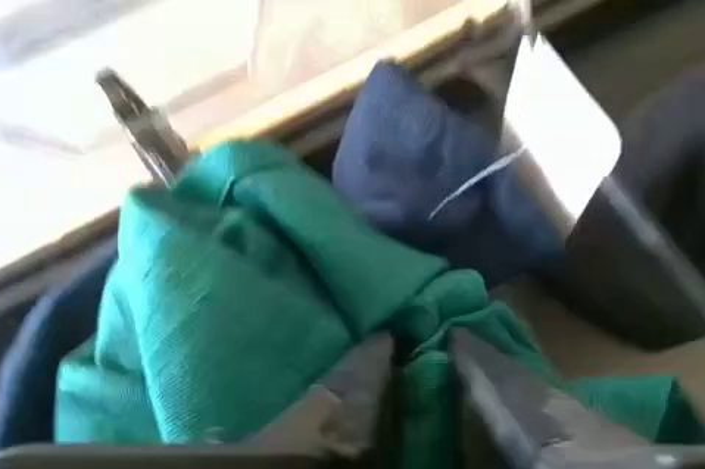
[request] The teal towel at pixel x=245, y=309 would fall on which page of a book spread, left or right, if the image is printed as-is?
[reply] Left
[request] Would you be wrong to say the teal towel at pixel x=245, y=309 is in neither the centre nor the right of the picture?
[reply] No
